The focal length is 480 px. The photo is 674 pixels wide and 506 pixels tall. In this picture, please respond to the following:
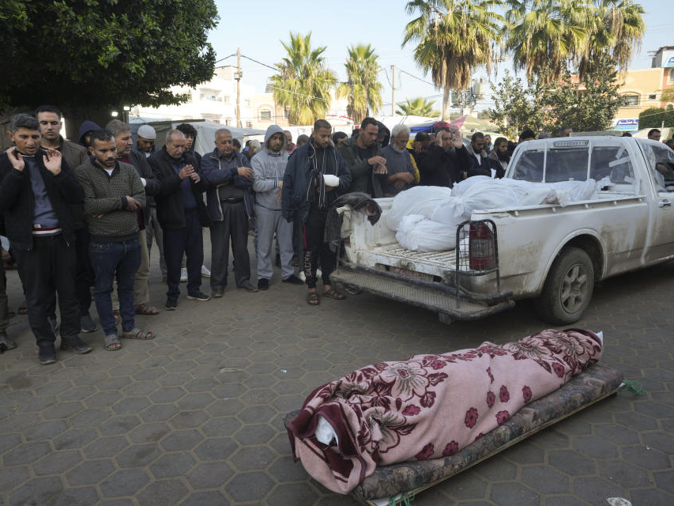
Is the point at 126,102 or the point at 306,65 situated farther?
the point at 306,65

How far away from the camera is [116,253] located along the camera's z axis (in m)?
4.36

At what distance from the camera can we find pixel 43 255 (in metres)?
4.04

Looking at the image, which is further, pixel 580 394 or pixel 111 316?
pixel 111 316

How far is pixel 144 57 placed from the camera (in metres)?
9.64

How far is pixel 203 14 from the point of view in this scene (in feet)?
37.2

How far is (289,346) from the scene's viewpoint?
177 inches

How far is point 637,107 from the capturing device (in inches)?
1964

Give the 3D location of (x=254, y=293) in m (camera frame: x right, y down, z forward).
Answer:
(-1.08, 0.54, 6.31)

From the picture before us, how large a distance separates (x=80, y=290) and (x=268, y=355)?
79.5 inches

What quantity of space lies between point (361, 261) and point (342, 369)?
1.44m

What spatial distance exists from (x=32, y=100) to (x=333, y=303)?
10.7 metres

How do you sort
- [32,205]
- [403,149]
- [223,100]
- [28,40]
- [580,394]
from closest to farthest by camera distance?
1. [580,394]
2. [32,205]
3. [403,149]
4. [28,40]
5. [223,100]

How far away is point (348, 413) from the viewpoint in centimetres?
226

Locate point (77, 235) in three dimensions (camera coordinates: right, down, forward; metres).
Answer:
(-2.42, -0.17, 4.48)

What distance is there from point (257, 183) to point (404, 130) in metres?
2.05

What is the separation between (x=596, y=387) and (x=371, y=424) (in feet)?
5.75

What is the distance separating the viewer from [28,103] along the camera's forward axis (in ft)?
40.3

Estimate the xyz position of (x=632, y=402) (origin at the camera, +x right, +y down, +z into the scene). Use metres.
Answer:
(2.08, 1.05, 3.34)

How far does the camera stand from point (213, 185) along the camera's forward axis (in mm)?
5858

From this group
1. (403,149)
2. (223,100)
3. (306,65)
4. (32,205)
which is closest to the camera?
(32,205)

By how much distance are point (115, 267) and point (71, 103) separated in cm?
998

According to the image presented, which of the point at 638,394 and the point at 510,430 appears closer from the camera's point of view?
the point at 510,430
